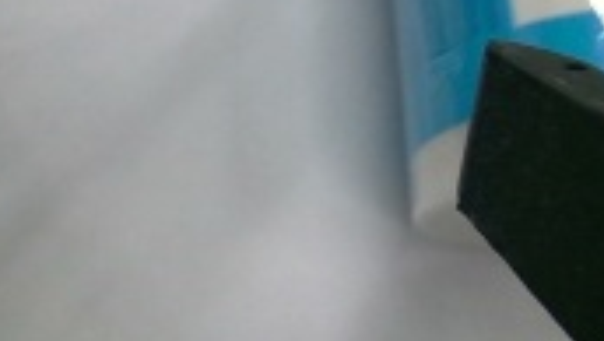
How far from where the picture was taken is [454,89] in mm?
143

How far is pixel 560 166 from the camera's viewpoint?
0.094m

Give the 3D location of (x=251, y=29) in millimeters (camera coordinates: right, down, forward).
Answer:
(-12, -32, 176)

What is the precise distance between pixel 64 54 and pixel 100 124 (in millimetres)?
18

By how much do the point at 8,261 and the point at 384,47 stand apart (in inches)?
3.90

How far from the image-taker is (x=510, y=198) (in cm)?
10.2

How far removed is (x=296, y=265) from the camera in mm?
165

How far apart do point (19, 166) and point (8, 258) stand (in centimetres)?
1.9

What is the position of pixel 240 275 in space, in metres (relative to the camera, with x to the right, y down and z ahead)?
(-0.013, 0.022, 0.160)

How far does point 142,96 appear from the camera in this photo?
0.536 feet

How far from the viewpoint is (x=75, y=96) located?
0.158 metres

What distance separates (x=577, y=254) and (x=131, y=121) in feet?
0.319

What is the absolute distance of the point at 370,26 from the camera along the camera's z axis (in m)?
0.186

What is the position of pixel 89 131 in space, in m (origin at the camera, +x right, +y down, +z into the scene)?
(-0.045, -0.008, 0.158)

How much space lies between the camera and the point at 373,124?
0.179 meters

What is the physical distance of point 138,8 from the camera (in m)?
0.168

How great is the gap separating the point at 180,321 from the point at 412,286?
0.050 meters

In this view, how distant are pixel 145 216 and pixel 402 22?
66mm
